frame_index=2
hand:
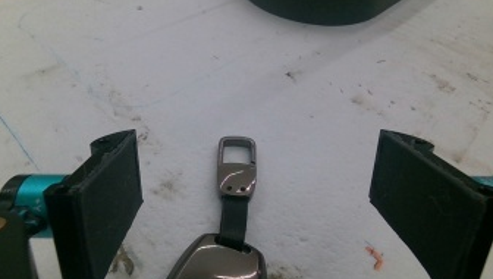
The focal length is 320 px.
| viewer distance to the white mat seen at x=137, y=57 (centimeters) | 23.9 |
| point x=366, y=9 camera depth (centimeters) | 29.4 |
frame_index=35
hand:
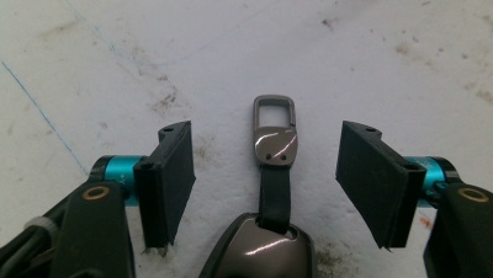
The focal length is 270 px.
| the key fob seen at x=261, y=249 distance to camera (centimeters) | 9.5 |
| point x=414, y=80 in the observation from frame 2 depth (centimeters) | 25.2 |
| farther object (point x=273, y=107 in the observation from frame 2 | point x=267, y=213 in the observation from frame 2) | point x=273, y=107 in the observation from frame 2 |
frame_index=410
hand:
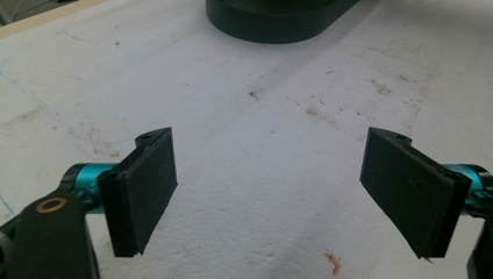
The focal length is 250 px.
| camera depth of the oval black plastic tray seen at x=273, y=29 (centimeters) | 25.4 |
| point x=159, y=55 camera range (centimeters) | 24.8 |
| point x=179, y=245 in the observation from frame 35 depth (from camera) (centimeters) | 11.0 |
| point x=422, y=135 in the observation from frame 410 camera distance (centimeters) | 19.4 |
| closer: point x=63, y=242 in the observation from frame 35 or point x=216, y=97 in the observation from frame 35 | point x=63, y=242 in the observation from frame 35 |
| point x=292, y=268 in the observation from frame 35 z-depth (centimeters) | 9.2 |
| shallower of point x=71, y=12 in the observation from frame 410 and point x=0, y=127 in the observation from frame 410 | point x=0, y=127 in the observation from frame 410 |
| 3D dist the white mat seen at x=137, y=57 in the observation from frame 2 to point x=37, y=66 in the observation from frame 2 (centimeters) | 7.1 |
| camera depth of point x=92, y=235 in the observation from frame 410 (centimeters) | 12.9 |
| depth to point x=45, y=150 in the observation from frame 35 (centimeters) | 13.1 |
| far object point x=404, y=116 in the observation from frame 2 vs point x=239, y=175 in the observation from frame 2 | point x=404, y=116 in the observation from frame 2 |
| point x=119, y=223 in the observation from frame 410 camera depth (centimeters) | 6.9 |
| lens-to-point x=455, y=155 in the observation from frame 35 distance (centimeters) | 13.3 |
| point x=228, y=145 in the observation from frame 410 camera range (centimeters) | 18.2 |
